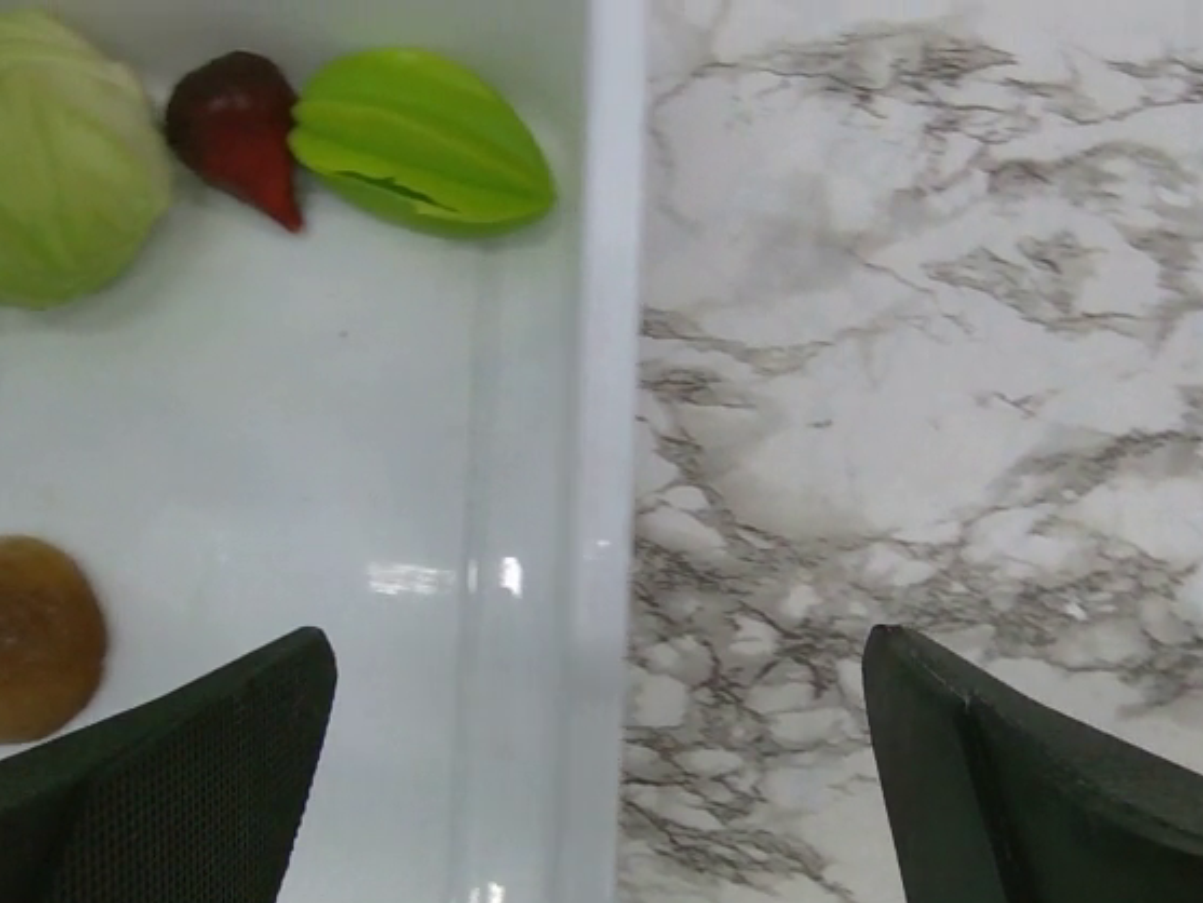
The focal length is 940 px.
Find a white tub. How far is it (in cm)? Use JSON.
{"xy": [307, 430], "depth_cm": 37.2}
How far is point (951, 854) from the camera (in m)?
0.11
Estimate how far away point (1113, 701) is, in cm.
37.4
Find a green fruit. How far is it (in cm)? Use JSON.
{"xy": [415, 141], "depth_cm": 33.4}
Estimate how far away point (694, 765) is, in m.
0.37
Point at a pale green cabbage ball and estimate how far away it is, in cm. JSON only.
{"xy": [7, 160], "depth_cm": 29.7}
